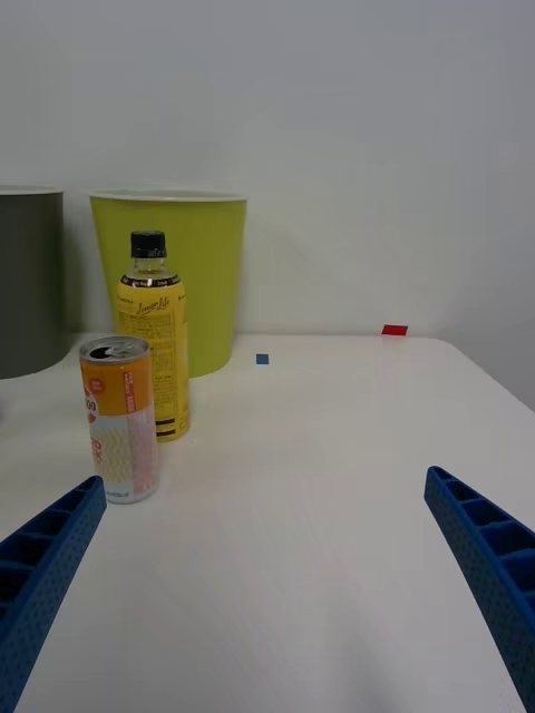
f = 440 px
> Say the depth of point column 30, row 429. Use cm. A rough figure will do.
46 centimeters
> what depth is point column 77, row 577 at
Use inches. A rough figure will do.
12 inches
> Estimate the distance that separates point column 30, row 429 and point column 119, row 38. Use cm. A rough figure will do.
50 centimeters
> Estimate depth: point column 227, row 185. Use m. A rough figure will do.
0.64 meters
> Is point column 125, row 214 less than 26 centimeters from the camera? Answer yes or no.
no
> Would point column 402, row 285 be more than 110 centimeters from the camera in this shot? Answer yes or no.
no
